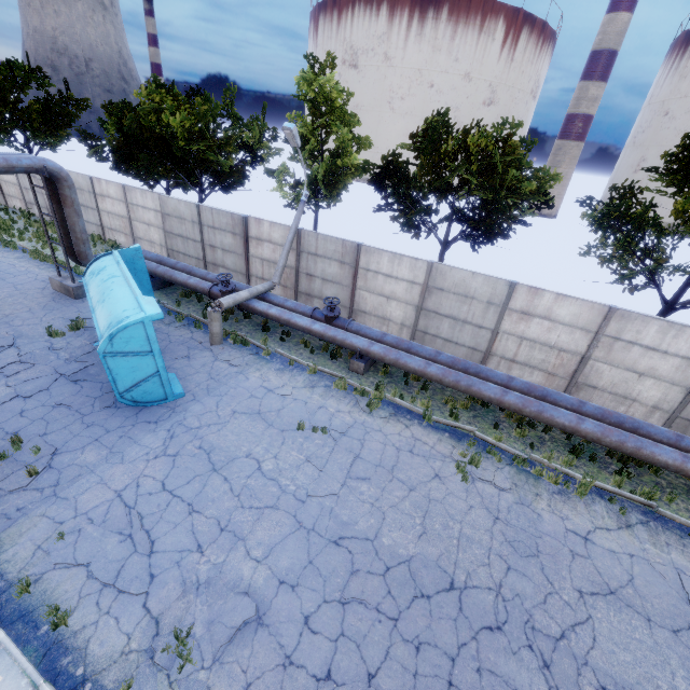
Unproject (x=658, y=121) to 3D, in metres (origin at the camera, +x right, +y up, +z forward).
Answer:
(56.60, 40.43, 62.34)

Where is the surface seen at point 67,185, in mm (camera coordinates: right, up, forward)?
(-10700, 6129, 13297)

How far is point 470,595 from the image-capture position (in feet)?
21.5

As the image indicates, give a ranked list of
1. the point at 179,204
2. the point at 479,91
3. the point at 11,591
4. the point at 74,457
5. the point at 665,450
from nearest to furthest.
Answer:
the point at 11,591 < the point at 74,457 < the point at 665,450 < the point at 179,204 < the point at 479,91

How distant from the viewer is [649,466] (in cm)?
996

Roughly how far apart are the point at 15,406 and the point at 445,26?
8071 centimetres

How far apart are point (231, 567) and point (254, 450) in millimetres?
2860

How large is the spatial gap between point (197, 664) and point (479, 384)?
29.6ft

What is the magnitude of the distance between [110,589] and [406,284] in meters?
11.8

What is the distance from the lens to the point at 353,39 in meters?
65.5

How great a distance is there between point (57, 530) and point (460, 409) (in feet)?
34.8

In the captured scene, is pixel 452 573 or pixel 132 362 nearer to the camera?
pixel 452 573

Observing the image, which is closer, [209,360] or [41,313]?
[209,360]

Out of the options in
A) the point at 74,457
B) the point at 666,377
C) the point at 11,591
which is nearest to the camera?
the point at 11,591

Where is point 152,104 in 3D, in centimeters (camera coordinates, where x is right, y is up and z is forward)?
(-882, 1104, 1581)

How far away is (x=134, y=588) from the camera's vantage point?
5973 mm

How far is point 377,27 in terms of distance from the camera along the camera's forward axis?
205 feet

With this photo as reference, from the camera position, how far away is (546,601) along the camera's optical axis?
21.7ft

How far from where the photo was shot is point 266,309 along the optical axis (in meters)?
13.4

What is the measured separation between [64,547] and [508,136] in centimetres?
1813

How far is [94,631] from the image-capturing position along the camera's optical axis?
547cm

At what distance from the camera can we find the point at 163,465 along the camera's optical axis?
8.23 m

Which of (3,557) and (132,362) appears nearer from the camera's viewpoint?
(3,557)
